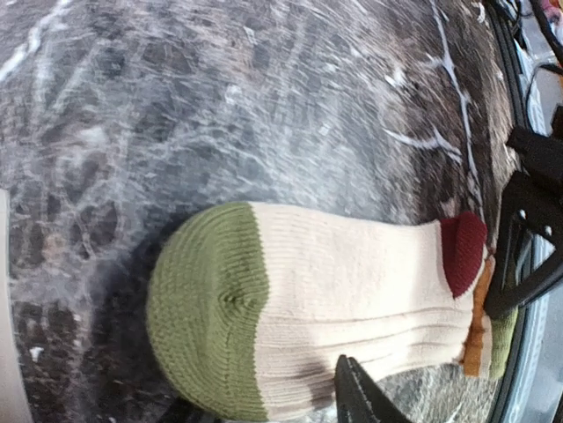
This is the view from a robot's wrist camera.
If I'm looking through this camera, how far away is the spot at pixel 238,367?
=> I'd say 88 mm.
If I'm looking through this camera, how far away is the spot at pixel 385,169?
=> I'd say 133 mm.
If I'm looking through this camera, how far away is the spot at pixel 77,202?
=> I'd say 81 mm.
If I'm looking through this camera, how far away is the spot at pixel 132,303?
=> I'd say 86 mm.
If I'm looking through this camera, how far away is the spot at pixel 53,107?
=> I'd say 78 mm.
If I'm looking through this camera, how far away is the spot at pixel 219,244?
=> I'd say 93 mm.
